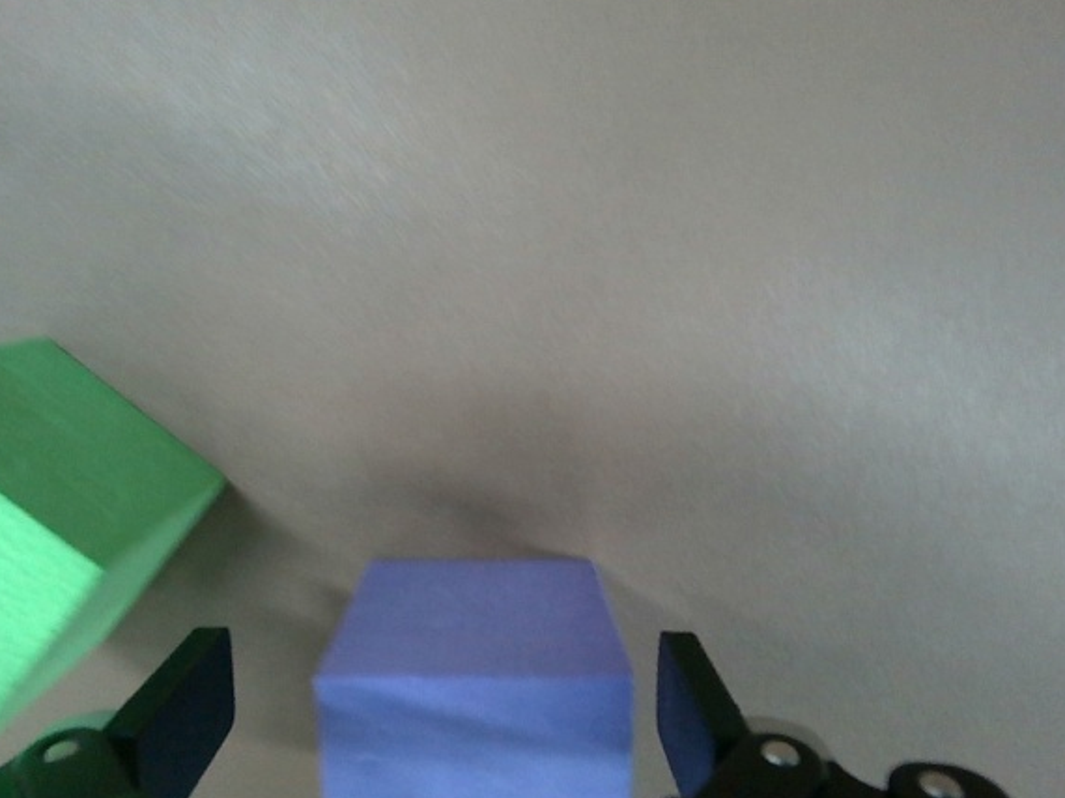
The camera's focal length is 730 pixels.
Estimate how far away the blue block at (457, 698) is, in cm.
13.4
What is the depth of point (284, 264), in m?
0.182
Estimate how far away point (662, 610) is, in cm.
19.4
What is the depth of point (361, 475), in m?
0.190
